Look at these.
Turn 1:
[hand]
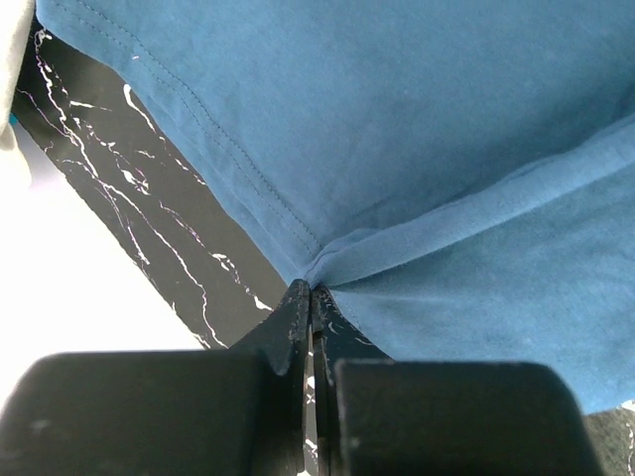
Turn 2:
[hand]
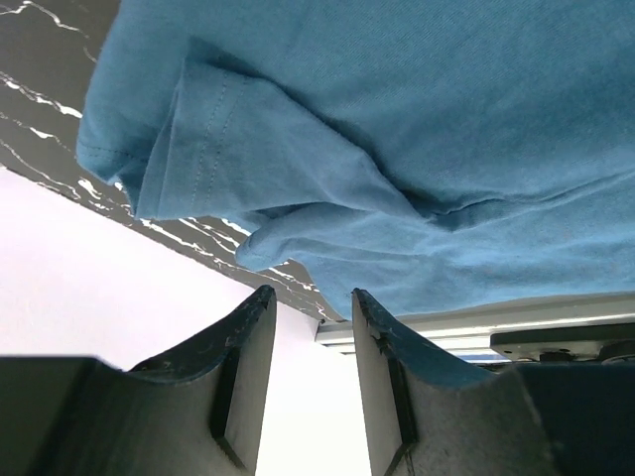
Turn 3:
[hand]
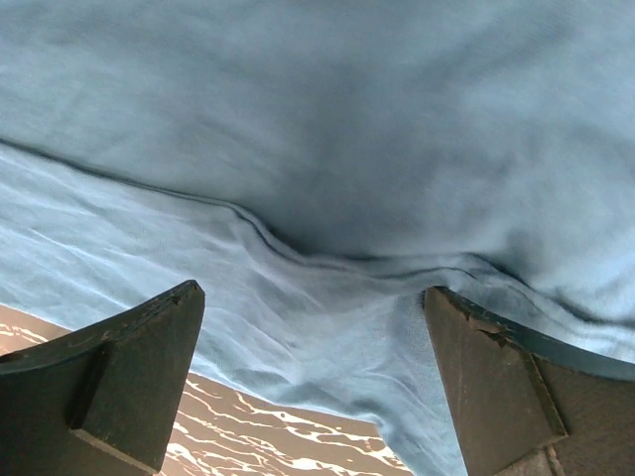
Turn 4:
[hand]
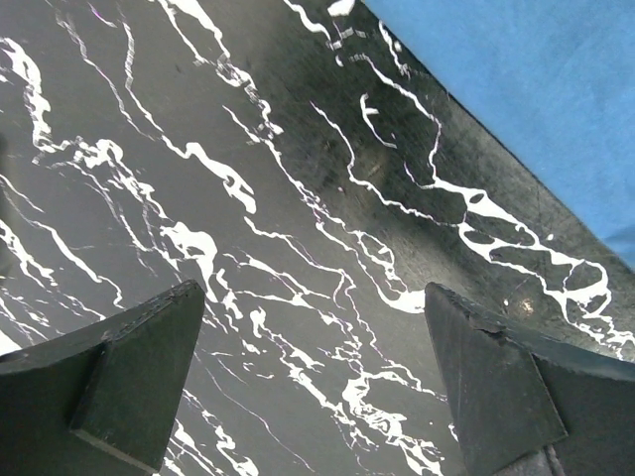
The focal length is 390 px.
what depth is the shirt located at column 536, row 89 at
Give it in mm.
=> 151
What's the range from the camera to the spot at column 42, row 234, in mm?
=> 286
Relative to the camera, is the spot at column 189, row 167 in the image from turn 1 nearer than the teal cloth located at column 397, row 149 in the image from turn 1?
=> no
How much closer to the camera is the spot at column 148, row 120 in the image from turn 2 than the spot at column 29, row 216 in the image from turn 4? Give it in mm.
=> 123
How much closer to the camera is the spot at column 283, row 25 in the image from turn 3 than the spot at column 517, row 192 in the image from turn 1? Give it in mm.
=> 20
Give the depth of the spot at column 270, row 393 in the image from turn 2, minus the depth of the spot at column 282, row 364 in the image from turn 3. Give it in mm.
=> 211
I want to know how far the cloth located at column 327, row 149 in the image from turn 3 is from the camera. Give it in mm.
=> 130
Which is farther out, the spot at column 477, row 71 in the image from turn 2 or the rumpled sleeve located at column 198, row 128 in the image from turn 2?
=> rumpled sleeve located at column 198, row 128 in the image from turn 2
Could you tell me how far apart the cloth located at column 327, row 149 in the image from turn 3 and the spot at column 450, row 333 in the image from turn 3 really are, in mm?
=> 72
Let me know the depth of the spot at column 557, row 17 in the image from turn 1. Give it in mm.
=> 109
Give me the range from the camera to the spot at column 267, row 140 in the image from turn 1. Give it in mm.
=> 167
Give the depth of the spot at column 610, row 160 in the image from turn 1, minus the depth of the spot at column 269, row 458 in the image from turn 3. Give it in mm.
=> -185
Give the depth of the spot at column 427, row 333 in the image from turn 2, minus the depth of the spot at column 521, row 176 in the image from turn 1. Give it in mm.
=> 195
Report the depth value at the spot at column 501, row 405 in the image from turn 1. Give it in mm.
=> 31
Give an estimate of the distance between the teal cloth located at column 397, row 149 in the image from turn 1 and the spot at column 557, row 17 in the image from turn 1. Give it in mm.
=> 60
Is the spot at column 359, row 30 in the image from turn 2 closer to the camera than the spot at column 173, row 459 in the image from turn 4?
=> yes
